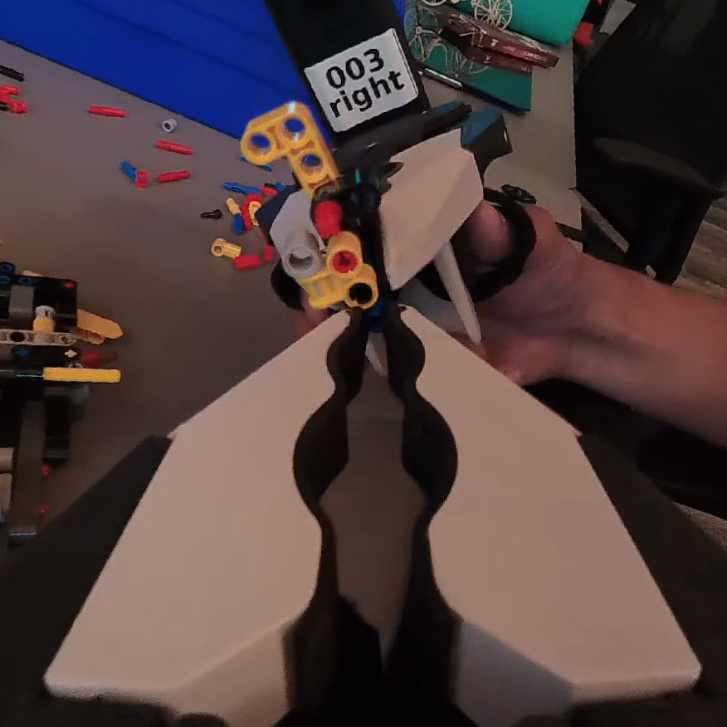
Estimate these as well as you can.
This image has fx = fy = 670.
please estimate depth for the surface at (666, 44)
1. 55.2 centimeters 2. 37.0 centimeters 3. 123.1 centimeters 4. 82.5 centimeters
3. 123.1 centimeters
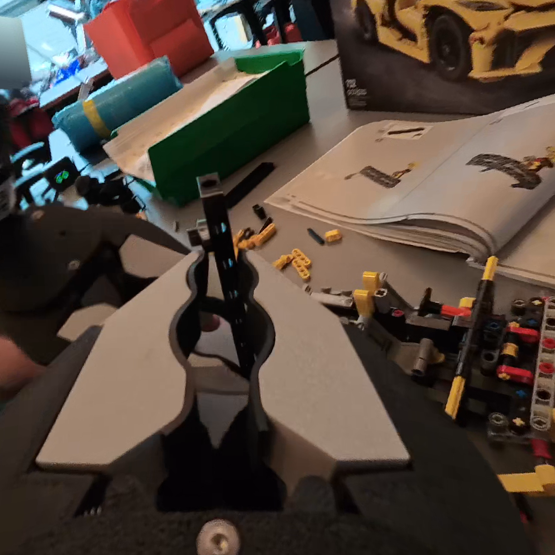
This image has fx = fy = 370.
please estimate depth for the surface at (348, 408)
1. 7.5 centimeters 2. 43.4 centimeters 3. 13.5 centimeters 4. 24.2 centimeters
1. 7.5 centimeters
